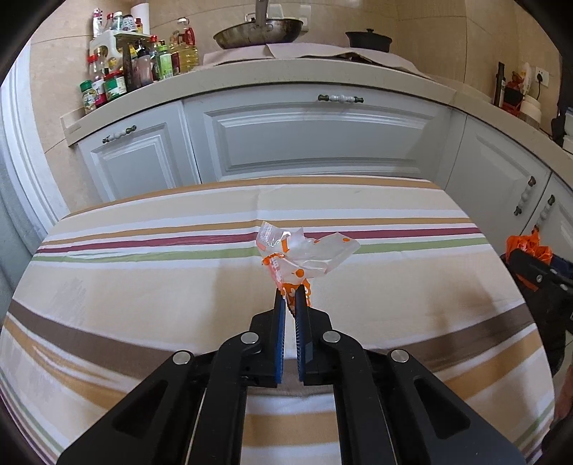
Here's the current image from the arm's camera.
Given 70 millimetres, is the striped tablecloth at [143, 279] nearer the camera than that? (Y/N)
N
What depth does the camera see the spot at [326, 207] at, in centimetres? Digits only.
24.9
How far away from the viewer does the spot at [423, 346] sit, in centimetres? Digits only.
12.7
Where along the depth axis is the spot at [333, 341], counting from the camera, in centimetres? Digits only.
7.3
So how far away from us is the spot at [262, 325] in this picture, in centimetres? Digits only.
8.8
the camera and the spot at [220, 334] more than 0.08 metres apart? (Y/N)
Y
